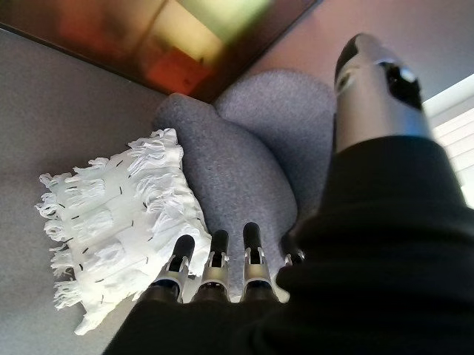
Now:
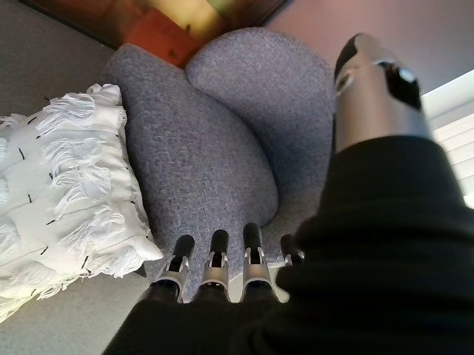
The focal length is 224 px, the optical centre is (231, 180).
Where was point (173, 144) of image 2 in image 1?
[220, 171]
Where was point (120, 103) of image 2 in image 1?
[177, 142]
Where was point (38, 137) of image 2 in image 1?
[129, 176]
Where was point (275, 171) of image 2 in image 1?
[290, 181]
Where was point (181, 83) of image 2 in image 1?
[214, 118]
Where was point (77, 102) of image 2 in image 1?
[153, 147]
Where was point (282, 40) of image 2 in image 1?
[292, 74]
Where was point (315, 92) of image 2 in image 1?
[320, 111]
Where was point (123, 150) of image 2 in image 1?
[185, 179]
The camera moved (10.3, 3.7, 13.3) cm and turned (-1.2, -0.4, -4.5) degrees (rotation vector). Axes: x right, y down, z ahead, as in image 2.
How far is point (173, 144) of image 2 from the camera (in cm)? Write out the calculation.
Same point in image 1: (220, 171)
Lens distortion: small
With the camera's turn undone = (220, 171) rotated by (1.2, 0.4, 4.5) degrees = (222, 166)
Disparity in x = 222 − 173 = 49 px
Pixels from centre = 222 − 231 = -9 px
Depth = (focal length × move right − pixels from centre × move ahead) ÷ disparity = (224 × 10.3 − (-9) × 13.3) ÷ 49 = (2307.2 − (-119.7)) ÷ 49 = 2426.9 ÷ 49 = 49.5 cm
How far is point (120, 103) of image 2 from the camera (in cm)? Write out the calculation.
Same point in image 1: (177, 142)
Lens distortion: small
With the camera's turn undone = (177, 142) rotated by (1.2, 0.4, 4.5) degrees = (182, 133)
Disparity in x = 182 − 120 = 62 px
Pixels from centre = 182 − 231 = -49 px
Depth = (focal length × move right − pixels from centre × move ahead) ÷ disparity = (224 × 10.3 − (-49) × 13.3) ÷ 62 = (2307.2 − (-651.7)) ÷ 62 = 2958.9 ÷ 62 = 47.7 cm
